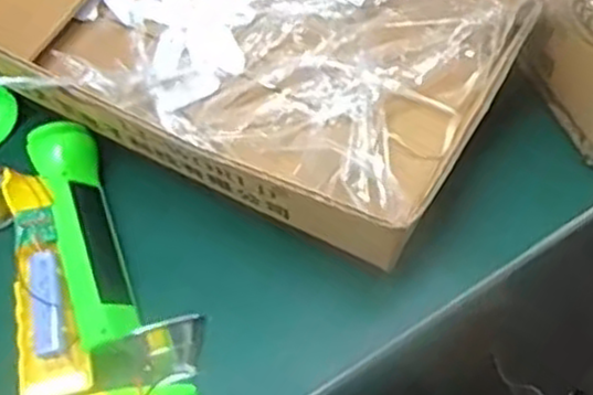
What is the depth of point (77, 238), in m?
0.51
